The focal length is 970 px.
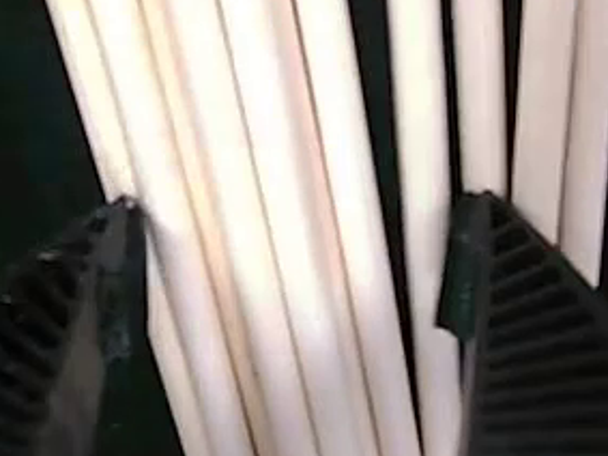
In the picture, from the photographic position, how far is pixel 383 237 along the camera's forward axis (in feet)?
0.445

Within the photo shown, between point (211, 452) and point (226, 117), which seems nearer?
point (226, 117)

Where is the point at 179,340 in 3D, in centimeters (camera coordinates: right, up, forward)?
(-1.8, -1.6, 14.1)

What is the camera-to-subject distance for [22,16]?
114 mm

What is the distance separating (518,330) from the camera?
105 millimetres

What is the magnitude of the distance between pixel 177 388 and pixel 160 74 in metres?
0.049

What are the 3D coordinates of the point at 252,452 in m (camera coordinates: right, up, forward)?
(-0.008, -0.033, 0.152)

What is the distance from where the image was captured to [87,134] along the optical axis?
12.3cm

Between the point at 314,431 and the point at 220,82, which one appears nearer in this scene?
the point at 220,82

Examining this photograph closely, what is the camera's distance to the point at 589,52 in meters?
0.120

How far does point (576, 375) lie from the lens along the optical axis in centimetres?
10.0

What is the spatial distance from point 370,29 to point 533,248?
3.3 centimetres

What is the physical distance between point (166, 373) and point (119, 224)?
31mm

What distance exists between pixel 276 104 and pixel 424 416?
57 millimetres

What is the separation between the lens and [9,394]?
97mm

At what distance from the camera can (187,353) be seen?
141 millimetres

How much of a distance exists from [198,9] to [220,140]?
0.018 meters

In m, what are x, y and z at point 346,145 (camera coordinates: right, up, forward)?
(0.006, 0.011, 0.126)

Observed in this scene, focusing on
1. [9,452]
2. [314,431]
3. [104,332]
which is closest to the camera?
[9,452]

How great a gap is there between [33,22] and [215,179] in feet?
0.101

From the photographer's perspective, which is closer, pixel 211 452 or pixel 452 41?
pixel 452 41

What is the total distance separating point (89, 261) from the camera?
11.3 centimetres

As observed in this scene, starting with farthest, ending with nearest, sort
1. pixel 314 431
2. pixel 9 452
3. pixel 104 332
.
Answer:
pixel 314 431, pixel 104 332, pixel 9 452
